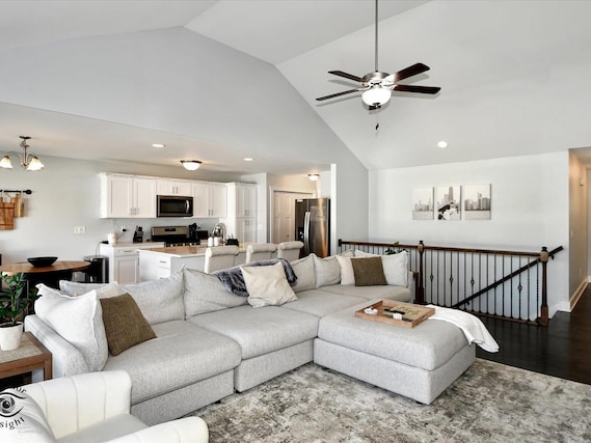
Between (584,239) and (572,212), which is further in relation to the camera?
(584,239)

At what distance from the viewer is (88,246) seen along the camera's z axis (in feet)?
21.6

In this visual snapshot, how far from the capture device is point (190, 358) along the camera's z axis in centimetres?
257

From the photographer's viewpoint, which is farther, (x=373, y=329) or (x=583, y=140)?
(x=583, y=140)

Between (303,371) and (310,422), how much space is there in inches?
31.9

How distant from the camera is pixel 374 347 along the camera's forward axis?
9.88 ft

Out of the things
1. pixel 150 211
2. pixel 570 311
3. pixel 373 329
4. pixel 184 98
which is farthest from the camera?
pixel 150 211

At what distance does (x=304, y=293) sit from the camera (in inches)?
175

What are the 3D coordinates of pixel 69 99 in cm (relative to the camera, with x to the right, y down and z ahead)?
(-222, -120, 366)

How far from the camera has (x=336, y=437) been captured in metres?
2.36

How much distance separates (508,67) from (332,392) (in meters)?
4.21

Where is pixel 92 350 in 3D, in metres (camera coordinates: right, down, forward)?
(-1.23, 0.78, 2.26)

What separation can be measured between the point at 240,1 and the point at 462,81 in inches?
119

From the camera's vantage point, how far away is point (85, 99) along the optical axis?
3764 mm

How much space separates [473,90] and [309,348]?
403 centimetres

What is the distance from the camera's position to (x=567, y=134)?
520 cm

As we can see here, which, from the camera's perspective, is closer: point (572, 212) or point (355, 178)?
point (572, 212)

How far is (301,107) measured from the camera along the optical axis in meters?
6.14

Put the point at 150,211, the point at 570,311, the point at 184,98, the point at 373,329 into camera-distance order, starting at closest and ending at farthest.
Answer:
the point at 373,329 < the point at 184,98 < the point at 570,311 < the point at 150,211

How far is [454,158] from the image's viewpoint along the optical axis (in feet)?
21.6

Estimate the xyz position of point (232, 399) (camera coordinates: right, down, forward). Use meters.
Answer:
(-0.49, 1.37, 2.84)

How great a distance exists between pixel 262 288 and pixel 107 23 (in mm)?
2899

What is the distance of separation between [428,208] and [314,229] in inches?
92.6
